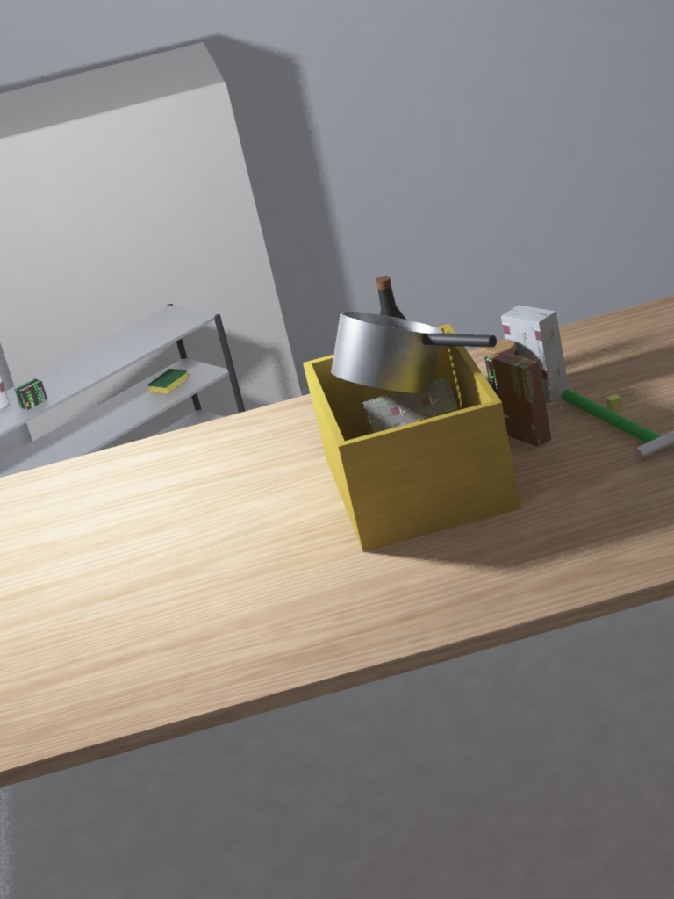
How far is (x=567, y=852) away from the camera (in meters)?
3.624

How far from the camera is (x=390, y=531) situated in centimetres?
304.0

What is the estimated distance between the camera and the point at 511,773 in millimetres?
3901

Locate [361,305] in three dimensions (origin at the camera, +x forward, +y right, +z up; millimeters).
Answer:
(5916, 85, 508)

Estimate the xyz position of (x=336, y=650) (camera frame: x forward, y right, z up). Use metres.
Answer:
(2.784, -0.001, -0.332)

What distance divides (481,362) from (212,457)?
24.74 inches

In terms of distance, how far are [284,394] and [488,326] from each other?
1.078 m

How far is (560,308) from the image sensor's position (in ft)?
19.387

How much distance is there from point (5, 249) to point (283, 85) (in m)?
1.245

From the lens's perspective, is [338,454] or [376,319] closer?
[338,454]

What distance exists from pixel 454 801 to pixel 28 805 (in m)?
1.089

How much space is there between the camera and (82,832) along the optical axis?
4038 millimetres

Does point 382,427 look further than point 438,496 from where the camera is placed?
Yes

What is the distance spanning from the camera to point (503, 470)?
3028mm

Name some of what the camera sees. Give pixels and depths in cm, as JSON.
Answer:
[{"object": "pot", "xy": [393, 351], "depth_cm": 310.4}]

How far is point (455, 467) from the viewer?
3.008 meters

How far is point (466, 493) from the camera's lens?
303.5cm

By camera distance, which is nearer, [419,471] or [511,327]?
[419,471]
